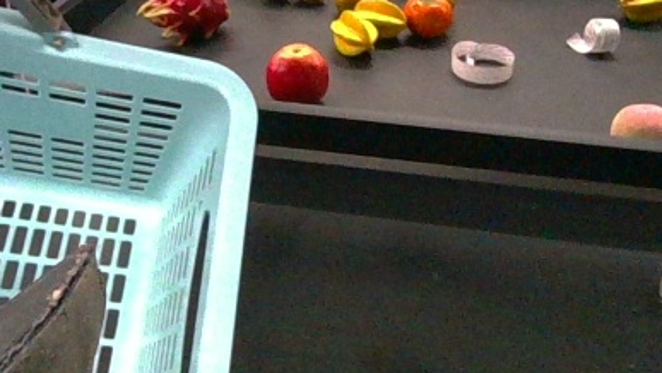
Input: Measured side to side, is the tape roll at 484,65 larger than 4 centimetres? Reply YES or NO.
Output: YES
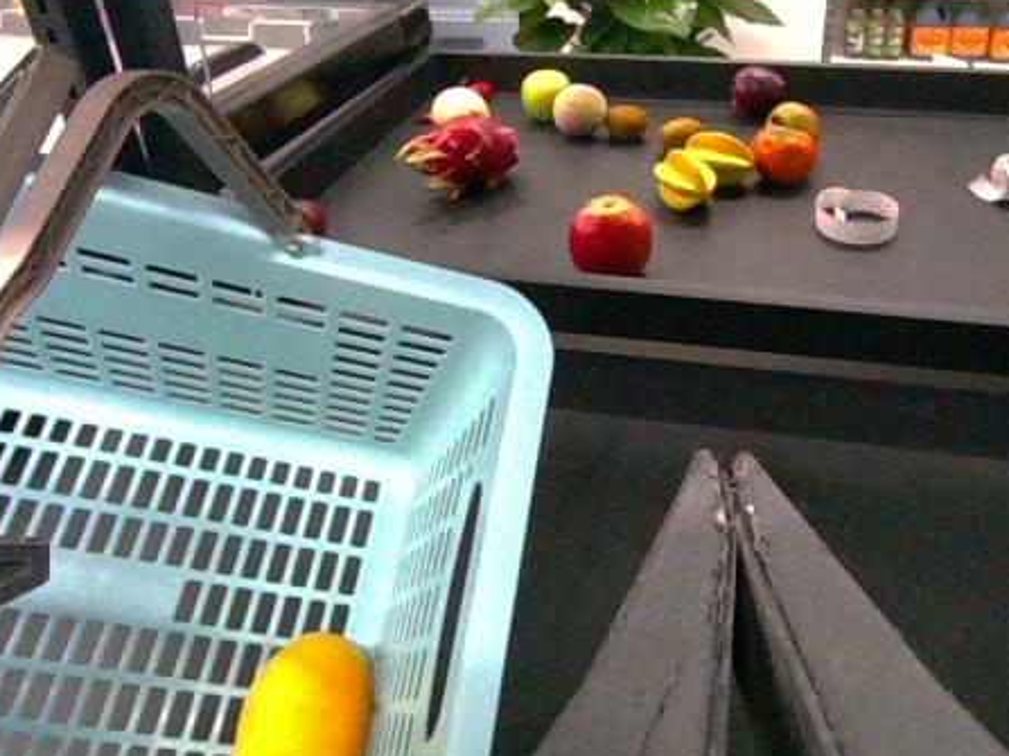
Input: Measured side to side, is the dragon fruit at 470,154 larger than 20 centimetres? Reply YES or NO.
Output: NO
